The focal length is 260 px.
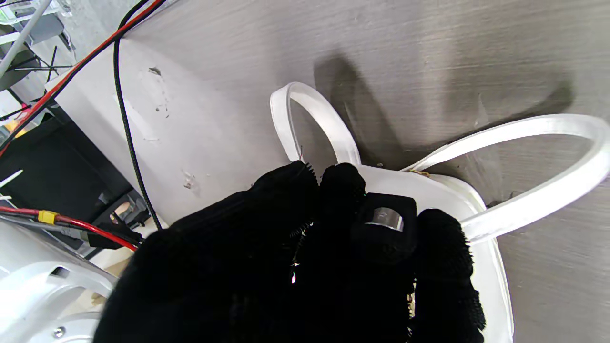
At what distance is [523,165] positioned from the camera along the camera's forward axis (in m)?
0.151

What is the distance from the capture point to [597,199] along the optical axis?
0.459ft

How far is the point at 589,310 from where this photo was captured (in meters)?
0.186

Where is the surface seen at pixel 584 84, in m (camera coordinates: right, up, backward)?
(0.128, 0.044, -0.114)

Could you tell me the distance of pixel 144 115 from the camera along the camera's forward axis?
17.45 inches

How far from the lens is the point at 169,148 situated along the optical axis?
47.5cm

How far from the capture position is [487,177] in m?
0.169

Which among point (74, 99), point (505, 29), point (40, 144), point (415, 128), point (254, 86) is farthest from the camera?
point (40, 144)

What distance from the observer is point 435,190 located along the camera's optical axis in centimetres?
16.6

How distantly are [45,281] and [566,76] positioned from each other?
1.100 feet

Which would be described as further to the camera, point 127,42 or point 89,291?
point 127,42

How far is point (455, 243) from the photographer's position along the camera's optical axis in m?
0.091

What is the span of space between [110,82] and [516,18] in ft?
1.733

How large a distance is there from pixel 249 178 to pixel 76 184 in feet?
3.553

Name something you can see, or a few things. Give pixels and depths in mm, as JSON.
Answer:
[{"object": "smooth looped straps", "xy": [524, 128], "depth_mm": 136}]

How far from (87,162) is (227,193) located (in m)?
0.973

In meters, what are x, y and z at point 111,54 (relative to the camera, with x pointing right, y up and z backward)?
(-0.263, 0.180, -0.364)

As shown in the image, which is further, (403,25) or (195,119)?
(195,119)
